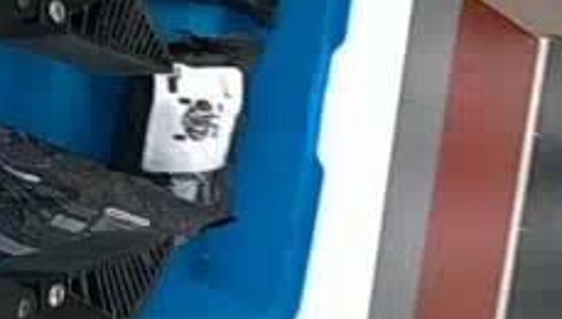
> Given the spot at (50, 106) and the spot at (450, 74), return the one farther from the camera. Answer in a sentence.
I think the spot at (450, 74).
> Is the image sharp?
No, it is blurry and low in resolution, with fine details and printing smeared.
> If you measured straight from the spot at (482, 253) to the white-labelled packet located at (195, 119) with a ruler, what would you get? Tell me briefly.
2.51 m or so.
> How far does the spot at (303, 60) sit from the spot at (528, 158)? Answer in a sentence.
It comes to 2.78 m.
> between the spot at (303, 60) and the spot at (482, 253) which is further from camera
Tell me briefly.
Probably the spot at (482, 253).
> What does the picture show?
A close view of a blue bin holding dark packets, one with a white label, with black ribbed gripper fingers at the left.
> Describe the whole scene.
Two black ribbed gripper fingers reach in from the left over a blue bin, with a dark, shiny package between them. Another dark packet with a white label and black printed marks lies in the bin. Beyond the bin's edge, on the right, are white, grey, reddish-brown and dark bands of surface.
